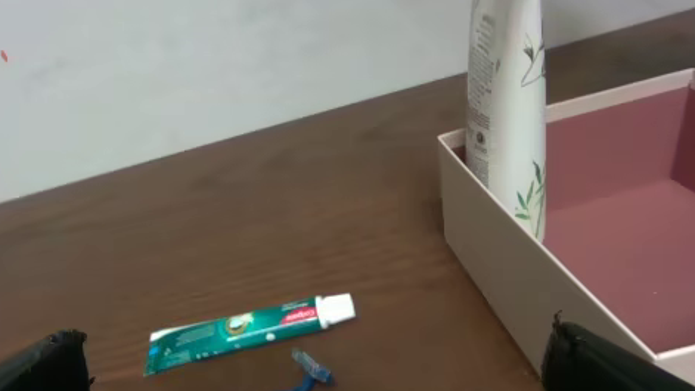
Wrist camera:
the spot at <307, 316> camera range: 0.32 metres.
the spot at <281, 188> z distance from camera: 0.48 metres.
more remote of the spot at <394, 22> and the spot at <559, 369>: The spot at <394, 22>.
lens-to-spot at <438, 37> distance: 0.62 metres.
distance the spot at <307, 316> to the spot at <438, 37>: 0.44 metres.
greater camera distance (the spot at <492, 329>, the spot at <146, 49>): The spot at <146, 49>.
